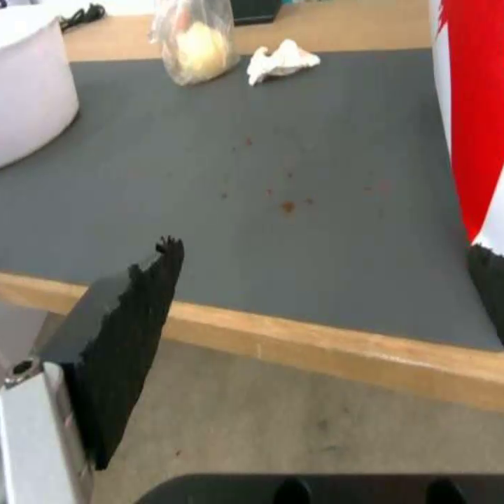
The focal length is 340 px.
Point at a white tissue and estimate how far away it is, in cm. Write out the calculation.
Position in the image: (289, 58)
Edges: (247, 69), (306, 51)
Size in the image = √((306 − 247)² + (69 − 51)²) = 62 px
Real size ≈ 8.4 cm
Depth = focal length × real size ÷ size in the image = 340 × 8.4 ÷ 62 = 46.1 cm
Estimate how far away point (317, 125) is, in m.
0.368
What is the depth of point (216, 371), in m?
1.125
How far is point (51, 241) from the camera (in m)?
0.291
